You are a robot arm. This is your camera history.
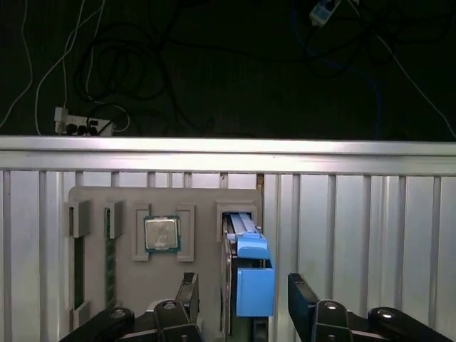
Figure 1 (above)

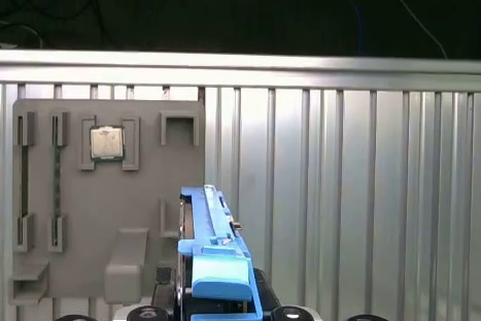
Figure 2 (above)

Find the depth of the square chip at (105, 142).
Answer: 43.4 cm.
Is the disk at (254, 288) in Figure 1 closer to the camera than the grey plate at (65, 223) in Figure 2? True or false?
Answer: True.
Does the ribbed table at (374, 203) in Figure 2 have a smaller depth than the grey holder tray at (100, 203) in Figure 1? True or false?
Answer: False.
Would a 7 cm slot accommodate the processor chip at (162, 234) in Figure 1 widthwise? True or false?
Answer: True.
